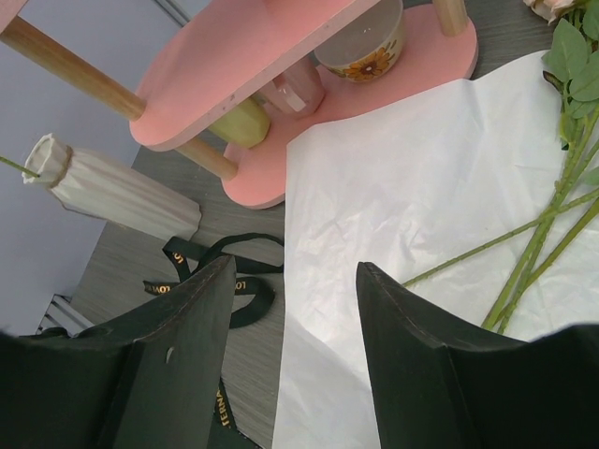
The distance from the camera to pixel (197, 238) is 24 in.
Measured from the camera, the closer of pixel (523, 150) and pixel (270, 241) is pixel (523, 150).
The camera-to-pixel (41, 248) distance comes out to 30 in.
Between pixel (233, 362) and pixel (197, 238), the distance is 8 in.
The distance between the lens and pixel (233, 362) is 19 in.
